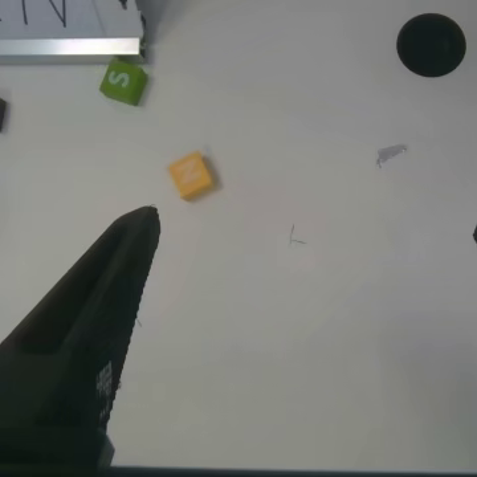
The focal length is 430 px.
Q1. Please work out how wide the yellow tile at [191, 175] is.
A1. about 1.3 inches

